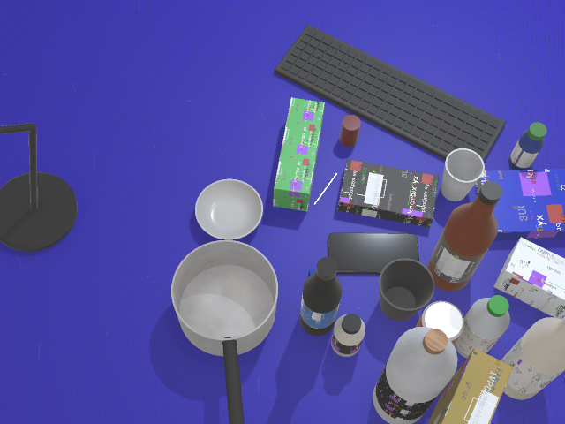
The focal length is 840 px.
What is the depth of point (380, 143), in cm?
156.4
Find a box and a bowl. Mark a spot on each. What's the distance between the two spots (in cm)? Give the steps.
Box: at (388, 193), depth ≈ 147.8 cm
Bowl: at (229, 209), depth ≈ 149.0 cm
Gap in the image plane ≈ 28.5 cm
Depth gap = 149.0 - 147.8 = 1.2 cm
Distance = √(gap in the image plane² + depth gap²) = √(28.5² + 1.2²) = 28.5 cm
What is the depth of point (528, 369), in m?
1.237
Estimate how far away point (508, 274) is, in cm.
137.9
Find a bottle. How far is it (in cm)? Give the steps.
Location: (484, 325)
Edge pixels: (467, 313), (498, 338)
Span in pixels = √((498 - 467)² + (338 - 313)²) = 40 px
Real span ≈ 5.9 cm
Distance = focal length · real span / span in pixels = 840 · 5.9 / 40 = 123.9 cm
